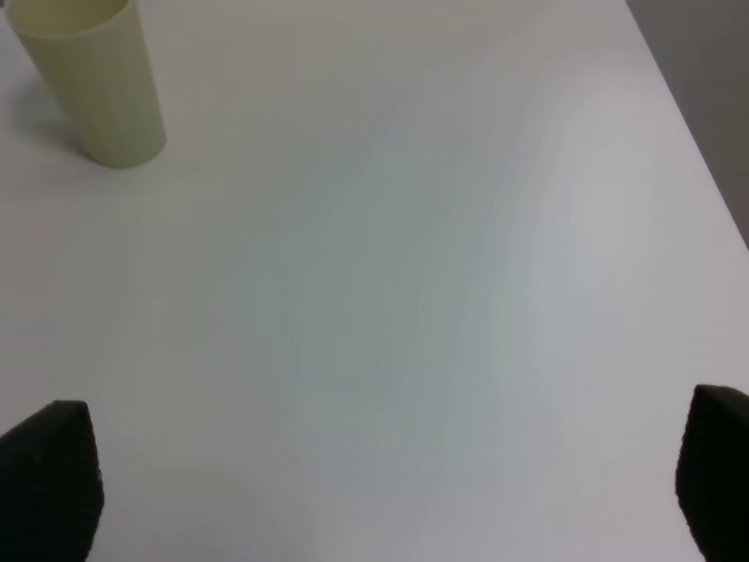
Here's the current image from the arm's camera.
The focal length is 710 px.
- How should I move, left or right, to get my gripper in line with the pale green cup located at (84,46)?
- left
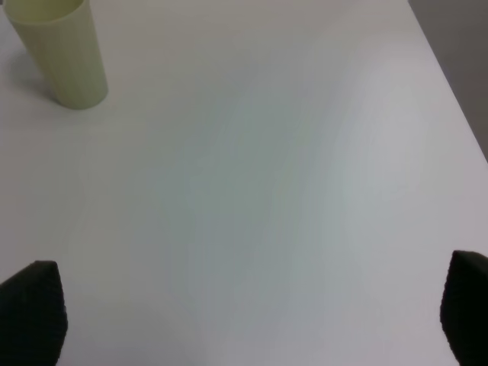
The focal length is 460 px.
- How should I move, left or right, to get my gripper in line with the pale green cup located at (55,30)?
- left
